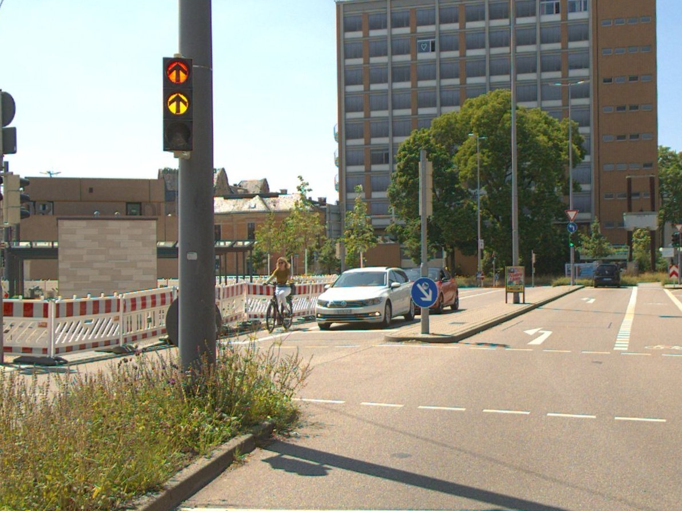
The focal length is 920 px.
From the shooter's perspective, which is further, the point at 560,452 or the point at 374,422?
the point at 374,422

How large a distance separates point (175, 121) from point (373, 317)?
14743mm

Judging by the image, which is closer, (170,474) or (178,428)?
(170,474)

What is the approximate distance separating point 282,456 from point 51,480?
2712mm

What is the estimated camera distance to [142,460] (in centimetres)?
587

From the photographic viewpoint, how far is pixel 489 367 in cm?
1422

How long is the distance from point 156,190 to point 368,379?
53.3 metres

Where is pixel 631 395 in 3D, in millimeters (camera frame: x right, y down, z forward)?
(3485, 1605, 11016)

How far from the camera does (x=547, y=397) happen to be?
1089cm

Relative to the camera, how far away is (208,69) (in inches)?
339

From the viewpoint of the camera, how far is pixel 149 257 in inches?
1047

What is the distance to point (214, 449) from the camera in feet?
23.5

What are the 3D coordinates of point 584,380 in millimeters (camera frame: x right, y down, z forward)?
(3320, 1633, 12534)

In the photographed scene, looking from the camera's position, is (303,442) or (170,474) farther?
(303,442)

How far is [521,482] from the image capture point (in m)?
6.71

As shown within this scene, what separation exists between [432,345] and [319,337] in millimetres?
3766

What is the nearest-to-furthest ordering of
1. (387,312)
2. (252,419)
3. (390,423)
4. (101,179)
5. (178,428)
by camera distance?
(178,428)
(252,419)
(390,423)
(387,312)
(101,179)

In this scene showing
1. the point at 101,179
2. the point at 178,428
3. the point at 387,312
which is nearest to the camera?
the point at 178,428

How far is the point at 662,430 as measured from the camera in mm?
8762

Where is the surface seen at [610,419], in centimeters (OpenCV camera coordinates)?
(276, 160, 940)

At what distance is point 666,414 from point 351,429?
11.6 feet

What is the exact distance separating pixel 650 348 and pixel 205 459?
40.3 ft

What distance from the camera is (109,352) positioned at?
1823 cm
